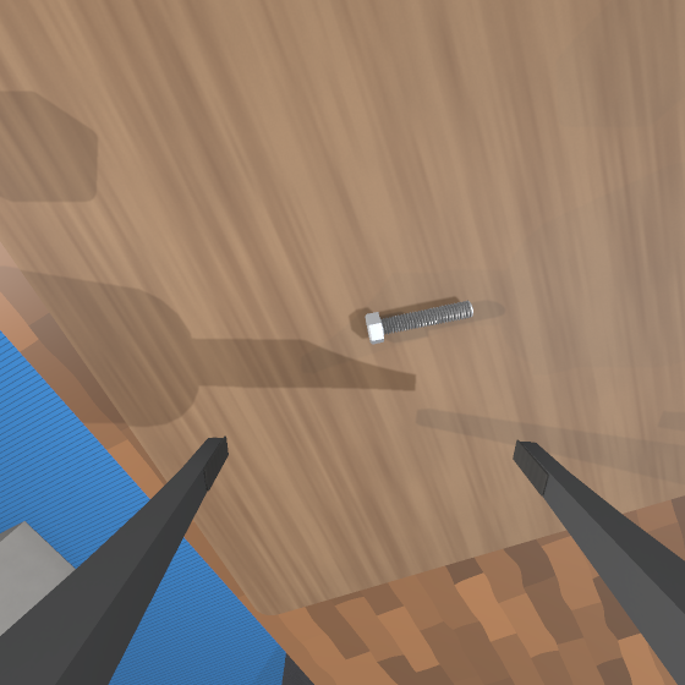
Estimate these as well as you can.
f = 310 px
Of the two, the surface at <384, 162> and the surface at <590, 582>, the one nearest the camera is the surface at <384, 162>.
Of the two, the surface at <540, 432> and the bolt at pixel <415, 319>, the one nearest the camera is the bolt at pixel <415, 319>.
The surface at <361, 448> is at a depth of 7 inches.
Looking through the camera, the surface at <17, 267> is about 6 inches away.
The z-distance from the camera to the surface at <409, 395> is 6 inches.
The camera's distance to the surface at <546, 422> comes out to 6 inches.
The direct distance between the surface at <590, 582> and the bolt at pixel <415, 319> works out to 8 inches.
